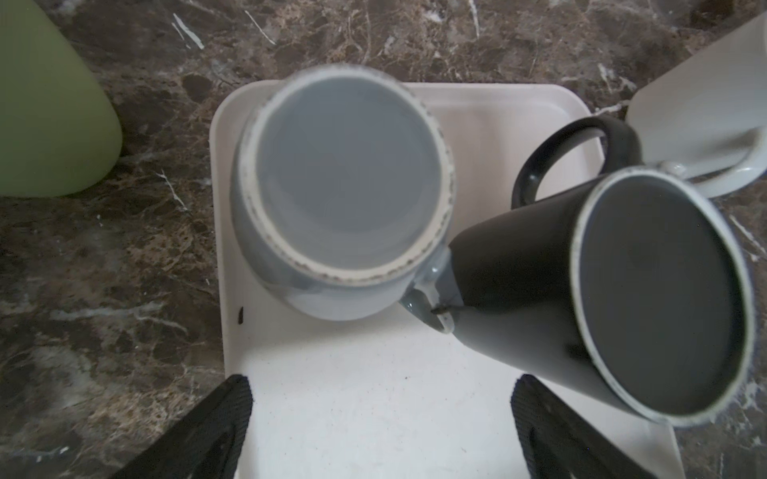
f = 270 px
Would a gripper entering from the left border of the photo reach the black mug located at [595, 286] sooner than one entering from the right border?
no

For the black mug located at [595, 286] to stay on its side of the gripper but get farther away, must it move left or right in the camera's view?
right

